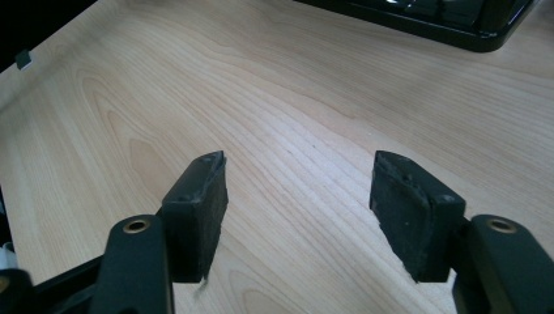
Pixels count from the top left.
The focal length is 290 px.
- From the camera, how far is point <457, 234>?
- around 6.8 cm
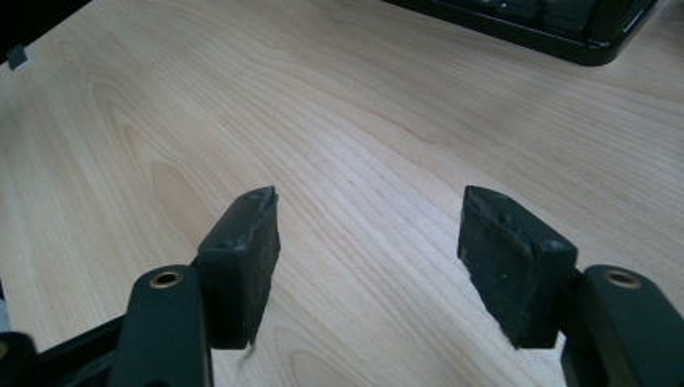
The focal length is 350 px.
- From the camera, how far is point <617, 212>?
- around 15.6 cm
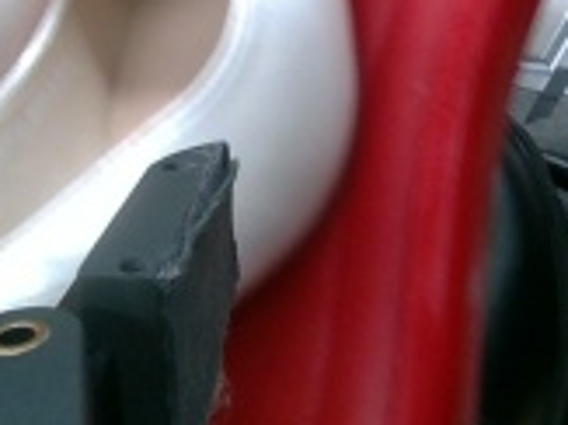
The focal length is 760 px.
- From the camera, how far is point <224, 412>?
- around 17.5 cm
